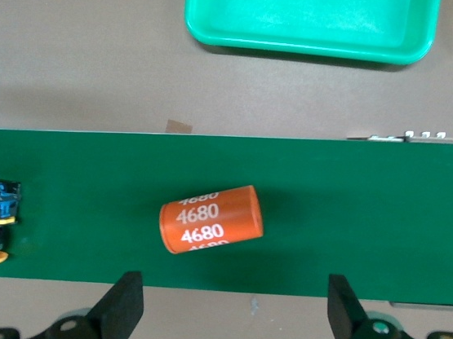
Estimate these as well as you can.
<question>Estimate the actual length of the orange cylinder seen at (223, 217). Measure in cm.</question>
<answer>roughly 8.0 cm</answer>
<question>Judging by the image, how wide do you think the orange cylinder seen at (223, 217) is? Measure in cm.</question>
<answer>roughly 4.1 cm</answer>
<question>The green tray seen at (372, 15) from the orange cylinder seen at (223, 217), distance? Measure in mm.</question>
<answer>roughly 266 mm</answer>
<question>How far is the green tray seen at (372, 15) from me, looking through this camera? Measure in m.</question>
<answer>roughly 0.334 m</answer>
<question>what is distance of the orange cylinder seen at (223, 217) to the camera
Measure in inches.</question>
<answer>roughly 9.6 in</answer>
